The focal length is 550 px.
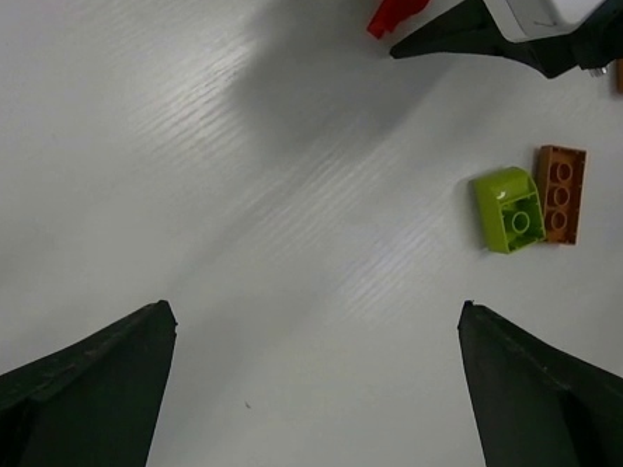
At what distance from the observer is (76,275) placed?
0.878 feet

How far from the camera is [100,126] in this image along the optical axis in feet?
0.875

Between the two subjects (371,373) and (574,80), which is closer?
(371,373)

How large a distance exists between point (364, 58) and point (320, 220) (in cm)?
9.5

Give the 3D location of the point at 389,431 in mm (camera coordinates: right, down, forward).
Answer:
(48, 122, 334)

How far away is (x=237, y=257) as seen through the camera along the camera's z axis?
11.57 inches

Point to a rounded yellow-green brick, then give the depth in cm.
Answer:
(510,208), 33.8 cm

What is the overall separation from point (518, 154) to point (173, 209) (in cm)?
21.9

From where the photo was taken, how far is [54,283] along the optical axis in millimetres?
265

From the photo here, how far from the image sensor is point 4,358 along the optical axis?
260 mm

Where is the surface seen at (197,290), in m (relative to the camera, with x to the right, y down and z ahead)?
(-0.059, 0.030, 0.288)

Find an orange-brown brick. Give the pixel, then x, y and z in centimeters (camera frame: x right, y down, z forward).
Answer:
[561,194], at (16.7, -2.6, 35.9)

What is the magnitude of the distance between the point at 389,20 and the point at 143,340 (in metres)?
0.236

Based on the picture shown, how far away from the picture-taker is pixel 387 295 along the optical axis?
1.070ft

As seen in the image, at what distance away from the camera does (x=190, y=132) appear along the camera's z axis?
0.921ft

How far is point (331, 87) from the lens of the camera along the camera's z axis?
305 mm

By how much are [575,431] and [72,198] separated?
0.806 feet

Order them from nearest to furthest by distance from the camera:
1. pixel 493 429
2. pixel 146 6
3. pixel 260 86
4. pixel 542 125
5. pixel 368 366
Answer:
pixel 493 429 < pixel 146 6 < pixel 260 86 < pixel 368 366 < pixel 542 125

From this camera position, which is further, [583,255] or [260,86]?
[583,255]
